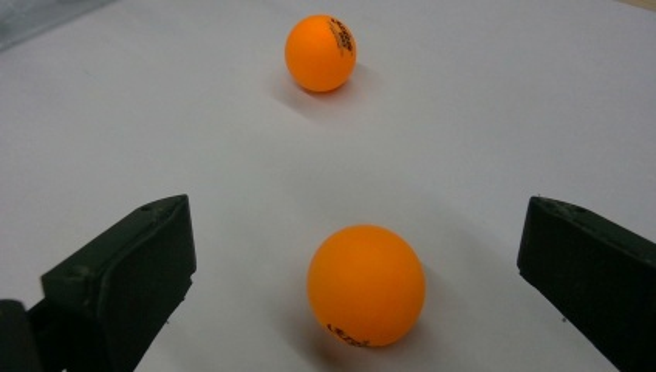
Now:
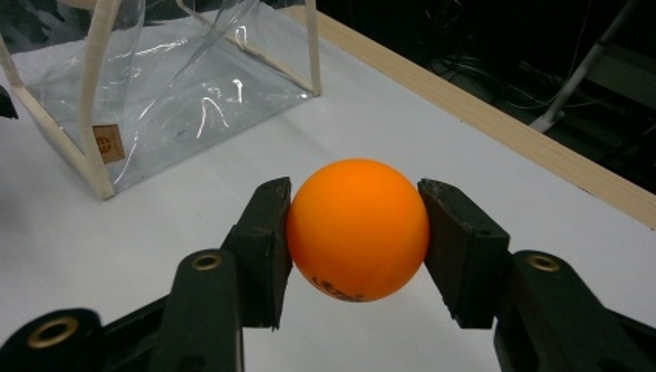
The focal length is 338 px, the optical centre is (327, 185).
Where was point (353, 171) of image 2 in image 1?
moved
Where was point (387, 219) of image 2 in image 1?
moved
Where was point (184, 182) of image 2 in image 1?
[70, 41]
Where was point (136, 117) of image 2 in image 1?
out of view
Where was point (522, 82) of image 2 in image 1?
out of view
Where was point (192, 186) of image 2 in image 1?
[80, 45]
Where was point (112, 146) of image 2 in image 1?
out of view
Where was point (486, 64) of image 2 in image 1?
out of view
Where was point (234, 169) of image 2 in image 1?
[136, 23]
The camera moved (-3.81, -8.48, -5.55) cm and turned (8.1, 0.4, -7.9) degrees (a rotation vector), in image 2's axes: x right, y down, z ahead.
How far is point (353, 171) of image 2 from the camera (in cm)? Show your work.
Same point in image 1: it moved, so can't triangulate
Depth ≈ 8.4 cm
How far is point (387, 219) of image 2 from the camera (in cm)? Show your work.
Same point in image 1: it moved, so can't triangulate
Depth ≈ 7.7 cm
